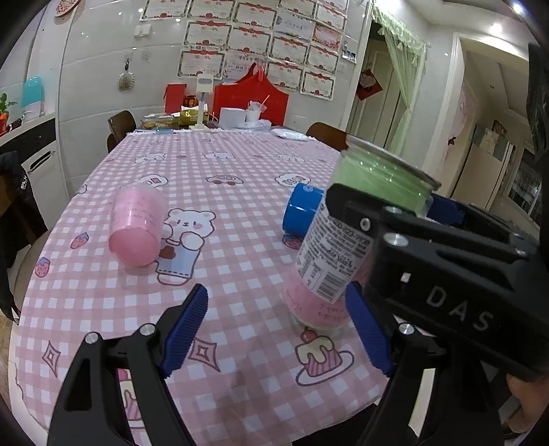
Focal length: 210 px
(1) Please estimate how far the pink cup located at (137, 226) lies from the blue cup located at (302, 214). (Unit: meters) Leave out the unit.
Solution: 0.173
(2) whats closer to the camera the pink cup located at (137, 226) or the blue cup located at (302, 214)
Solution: pink cup
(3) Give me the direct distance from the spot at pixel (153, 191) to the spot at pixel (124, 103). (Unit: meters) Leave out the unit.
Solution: 1.218
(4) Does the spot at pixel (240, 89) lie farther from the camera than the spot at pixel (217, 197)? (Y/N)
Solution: Y
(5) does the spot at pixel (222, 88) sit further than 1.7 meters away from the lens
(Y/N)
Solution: N
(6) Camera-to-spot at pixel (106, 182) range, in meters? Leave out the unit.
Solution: 0.310
